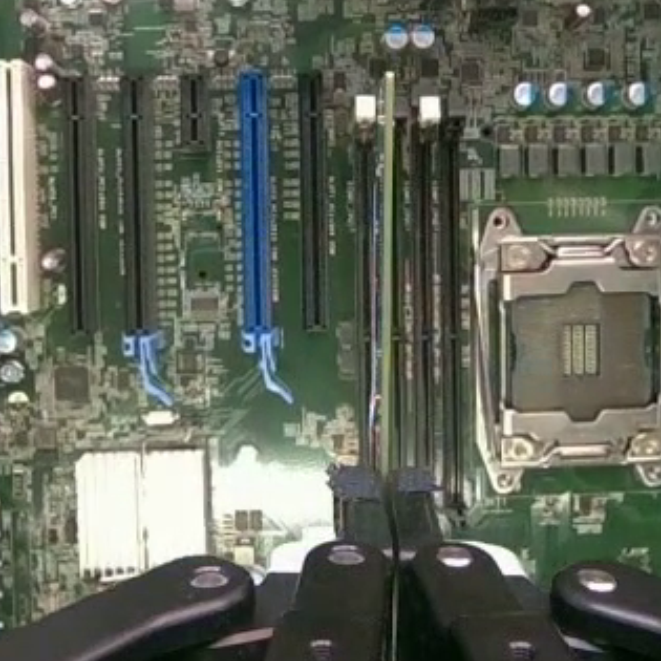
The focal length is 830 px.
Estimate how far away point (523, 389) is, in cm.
29.8
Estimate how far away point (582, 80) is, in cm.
30.0
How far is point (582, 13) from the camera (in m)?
0.291
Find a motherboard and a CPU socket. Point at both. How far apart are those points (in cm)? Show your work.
Motherboard: at (282, 223), depth ~ 29.5 cm
CPU socket: at (586, 382), depth ~ 29.9 cm
Offset across the image ~ 12.4 cm
Depth offset = 29.9 - 29.5 = 0.4 cm
Total distance = sqrt(offset across the image**2 + depth offset**2) = sqrt(12.4**2 + 0.4**2) = 12.4 cm
